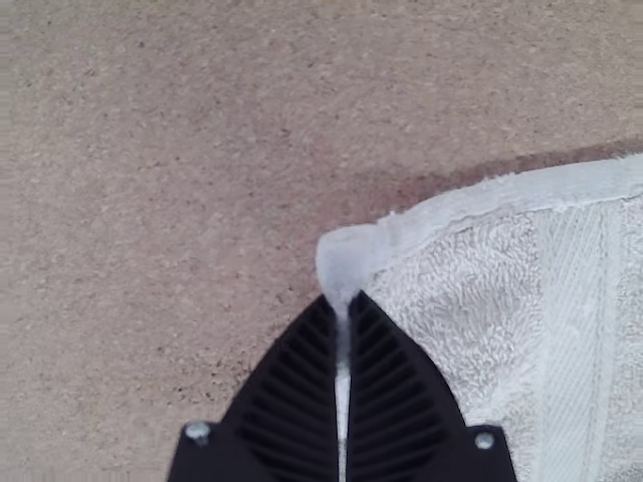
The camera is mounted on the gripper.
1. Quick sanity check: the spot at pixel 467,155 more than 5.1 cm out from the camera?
Yep
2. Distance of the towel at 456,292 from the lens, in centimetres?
13.2
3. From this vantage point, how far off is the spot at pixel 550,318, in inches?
5.3
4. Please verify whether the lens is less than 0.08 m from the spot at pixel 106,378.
Nope
